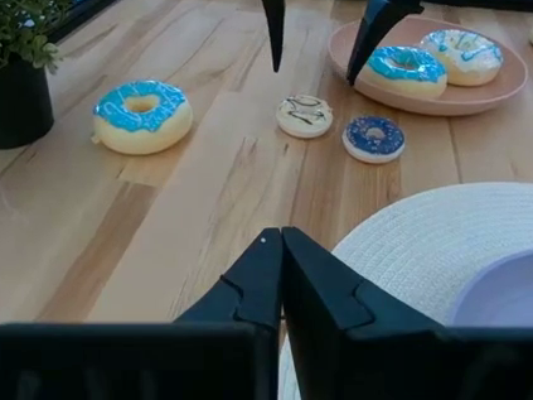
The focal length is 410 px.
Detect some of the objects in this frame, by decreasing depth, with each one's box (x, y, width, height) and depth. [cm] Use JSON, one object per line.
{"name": "pink plate", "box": [329, 15, 199, 101], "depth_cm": 39.7}
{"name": "white frosted donut", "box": [421, 29, 82, 57], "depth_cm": 38.9}
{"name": "blue frosted donut", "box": [368, 47, 79, 36], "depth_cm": 38.1}
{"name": "small white donut", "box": [362, 47, 85, 53], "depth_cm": 36.6}
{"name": "small white donut", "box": [276, 95, 57, 44], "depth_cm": 34.3}
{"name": "blue frosted donut", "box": [93, 81, 93, 51], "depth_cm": 32.9}
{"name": "small white donut", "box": [341, 116, 63, 48], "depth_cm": 32.3}
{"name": "white frosted donut", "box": [93, 81, 100, 74], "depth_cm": 31.9}

